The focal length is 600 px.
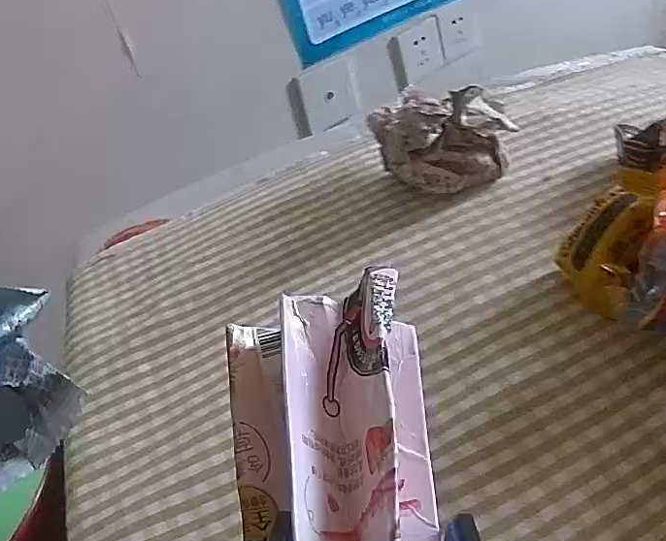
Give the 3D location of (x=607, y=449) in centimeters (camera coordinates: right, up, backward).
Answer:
(11.1, -6.9, -21.5)

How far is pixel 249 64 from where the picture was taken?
0.677 metres

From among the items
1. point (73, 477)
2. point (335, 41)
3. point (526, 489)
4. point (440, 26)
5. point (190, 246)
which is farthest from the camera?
point (440, 26)

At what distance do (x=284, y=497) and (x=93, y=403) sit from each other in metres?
0.221

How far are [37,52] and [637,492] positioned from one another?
597 mm

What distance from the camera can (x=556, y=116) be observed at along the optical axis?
0.405 m

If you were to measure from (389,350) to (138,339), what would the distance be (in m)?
0.238

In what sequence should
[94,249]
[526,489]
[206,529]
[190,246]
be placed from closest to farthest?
[526,489] < [206,529] < [190,246] < [94,249]

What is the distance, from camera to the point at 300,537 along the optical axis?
0.336 ft

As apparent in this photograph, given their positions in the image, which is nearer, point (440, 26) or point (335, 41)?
point (335, 41)

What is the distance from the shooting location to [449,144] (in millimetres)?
333

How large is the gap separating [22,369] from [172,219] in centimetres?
24.1

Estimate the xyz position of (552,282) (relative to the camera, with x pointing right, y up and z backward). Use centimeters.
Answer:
(11.1, -0.4, -28.9)

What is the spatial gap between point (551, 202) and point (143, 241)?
0.271 metres

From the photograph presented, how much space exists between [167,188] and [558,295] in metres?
0.504

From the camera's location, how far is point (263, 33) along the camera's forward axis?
67.0 cm

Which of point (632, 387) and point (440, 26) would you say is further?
point (440, 26)

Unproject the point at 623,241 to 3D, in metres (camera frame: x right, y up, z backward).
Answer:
(0.134, 0.018, -0.254)

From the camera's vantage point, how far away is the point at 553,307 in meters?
0.276

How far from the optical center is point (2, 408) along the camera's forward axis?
0.573 ft

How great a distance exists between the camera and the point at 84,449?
0.280 m

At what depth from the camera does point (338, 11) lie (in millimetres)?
723

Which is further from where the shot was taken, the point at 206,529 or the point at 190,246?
the point at 190,246
